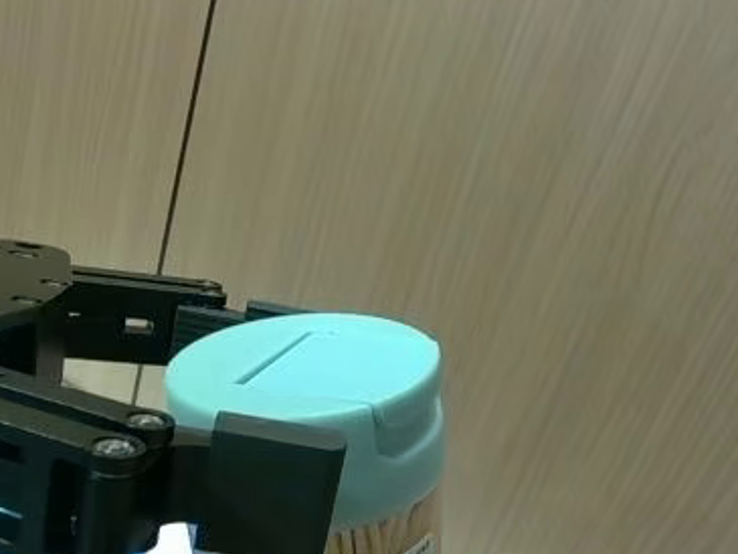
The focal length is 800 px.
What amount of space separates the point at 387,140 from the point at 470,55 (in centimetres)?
7.2

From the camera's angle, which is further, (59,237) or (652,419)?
(59,237)

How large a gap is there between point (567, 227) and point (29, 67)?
459mm

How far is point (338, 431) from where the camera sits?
10.8cm

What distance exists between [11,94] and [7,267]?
594mm

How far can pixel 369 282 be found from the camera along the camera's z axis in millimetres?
547

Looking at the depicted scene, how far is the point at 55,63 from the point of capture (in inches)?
25.38

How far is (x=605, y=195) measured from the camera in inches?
18.36

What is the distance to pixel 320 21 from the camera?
0.532m

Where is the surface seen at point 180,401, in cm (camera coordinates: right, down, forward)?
(-2.7, 1.8, 11.1)

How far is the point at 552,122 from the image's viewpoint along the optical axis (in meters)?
0.474

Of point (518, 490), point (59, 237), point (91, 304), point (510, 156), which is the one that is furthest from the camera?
point (59, 237)

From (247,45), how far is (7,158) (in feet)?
0.900

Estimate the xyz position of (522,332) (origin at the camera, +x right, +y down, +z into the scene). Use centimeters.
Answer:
(9.4, 3.5, 50.2)

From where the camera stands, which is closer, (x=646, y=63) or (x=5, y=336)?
(x=5, y=336)

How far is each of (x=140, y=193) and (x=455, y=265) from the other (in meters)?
0.266

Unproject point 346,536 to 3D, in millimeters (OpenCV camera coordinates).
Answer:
(-3, 38, 115)

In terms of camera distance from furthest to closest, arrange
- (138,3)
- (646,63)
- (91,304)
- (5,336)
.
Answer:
1. (138,3)
2. (646,63)
3. (91,304)
4. (5,336)

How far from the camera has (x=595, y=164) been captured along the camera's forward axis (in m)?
0.467

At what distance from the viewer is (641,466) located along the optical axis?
1.576 feet

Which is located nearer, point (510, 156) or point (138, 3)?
point (510, 156)

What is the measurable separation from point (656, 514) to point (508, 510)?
0.303ft

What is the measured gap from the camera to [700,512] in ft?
1.537
